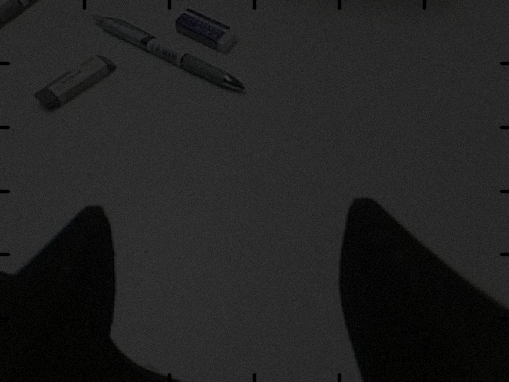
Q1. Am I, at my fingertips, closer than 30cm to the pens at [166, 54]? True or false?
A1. false

